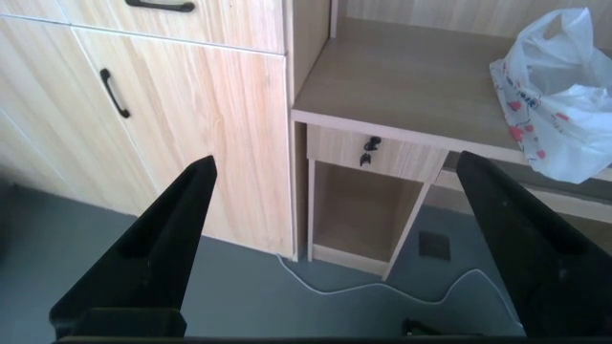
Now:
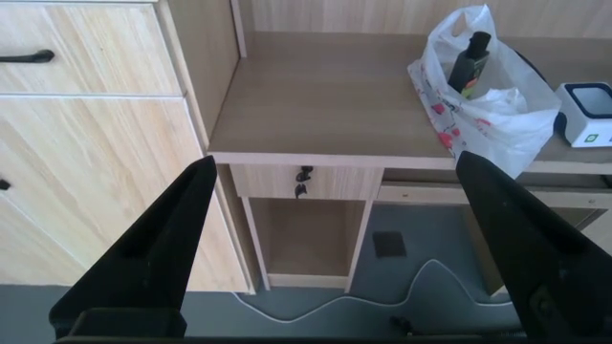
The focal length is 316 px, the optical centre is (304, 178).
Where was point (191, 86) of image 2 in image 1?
[292, 48]
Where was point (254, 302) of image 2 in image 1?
[295, 269]
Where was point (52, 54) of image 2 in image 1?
[193, 6]
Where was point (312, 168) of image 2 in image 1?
[380, 140]
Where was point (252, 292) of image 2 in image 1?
[295, 260]
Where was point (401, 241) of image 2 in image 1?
[447, 245]
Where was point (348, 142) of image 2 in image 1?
[419, 122]
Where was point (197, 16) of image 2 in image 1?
out of view
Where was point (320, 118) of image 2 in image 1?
[396, 97]
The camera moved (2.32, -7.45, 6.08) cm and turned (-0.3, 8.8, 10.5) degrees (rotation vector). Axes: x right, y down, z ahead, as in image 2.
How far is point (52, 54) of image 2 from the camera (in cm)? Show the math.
In image 1: (193, 6)
Lens distortion: small
Without the rotation = (193, 6) rotated by (0.3, -8.8, -10.5) degrees = (101, 20)
Parallax in x = 101 - 52 = 49 px
Pixels from centre = 101 - 304 = -203 px
Depth = (focal length * move right - pixels from centre * move ahead) / parallax = (316 * 2.32 - (-203) * 6.08) / 49 = (733.12 - (-1234.24)) / 49 = 1967.36 / 49 = 40.2 cm
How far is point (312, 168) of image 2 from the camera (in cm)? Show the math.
In image 1: (380, 140)
Lens distortion: small
Without the rotation = (380, 140) rotated by (0.3, -8.8, -10.5) degrees = (322, 131)
Parallax in y = 131 - 168 = -37 px
Pixels from centre = 131 - 178 = -47 px
Depth = (focal length * move down - pixels from centre * move ahead) / parallax = (316 * (-7.45) - (-47) * 6.08) / (-37) = (-2354.2 - (-285.76)) / (-37) = -2068.44 / (-37) = 55.9 cm
